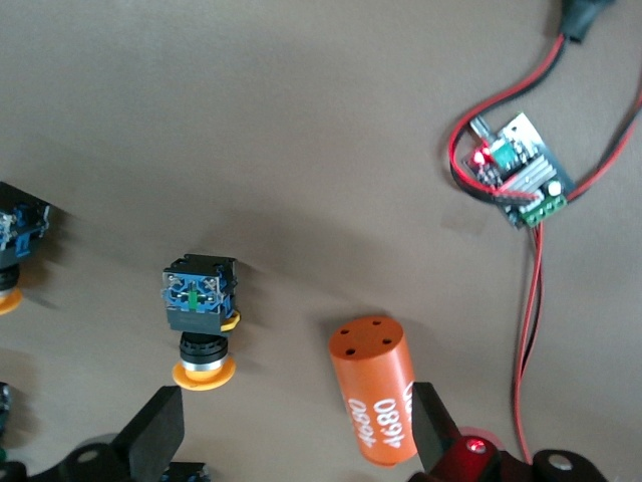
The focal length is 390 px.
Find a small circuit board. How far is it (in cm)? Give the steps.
Position in the image: (514, 160)
Endpoints: (478, 116), (551, 214)
Size in pixels = √((551 - 478)² + (214 - 116)²) = 122 px
Physical size ≈ 6.3 cm
Distance = focal length × physical size / size in pixels = 390 × 6.3 / 122 = 20.1 cm
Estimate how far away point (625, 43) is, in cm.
17.8
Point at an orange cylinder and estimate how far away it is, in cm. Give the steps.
Position in the image: (368, 346)
Endpoints: (359, 318), (402, 461)
Size in pixels = √((402 - 359)² + (461 - 318)²) = 149 px
Physical size ≈ 8.9 cm
Distance = focal length × physical size / size in pixels = 390 × 8.9 / 149 = 23.3 cm
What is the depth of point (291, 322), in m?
0.254
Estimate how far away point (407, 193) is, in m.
0.214
